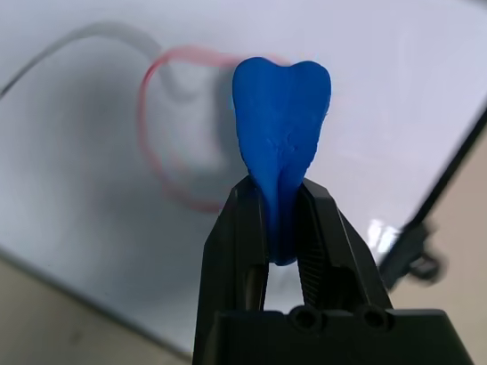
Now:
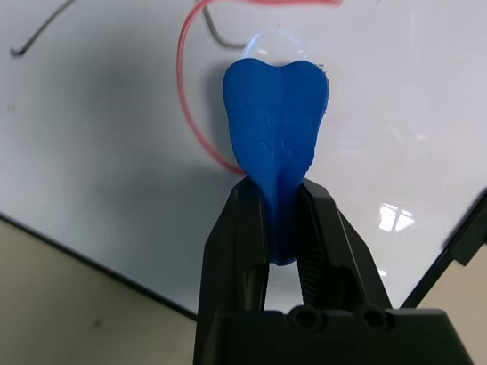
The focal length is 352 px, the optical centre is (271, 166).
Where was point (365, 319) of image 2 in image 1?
on the gripper
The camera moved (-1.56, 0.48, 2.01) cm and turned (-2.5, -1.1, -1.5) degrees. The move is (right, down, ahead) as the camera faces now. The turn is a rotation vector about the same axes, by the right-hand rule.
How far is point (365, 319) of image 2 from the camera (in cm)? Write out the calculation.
Same point in image 1: it moves with the camera, so can't triangulate
Estimated depth ≈ 6.9 cm
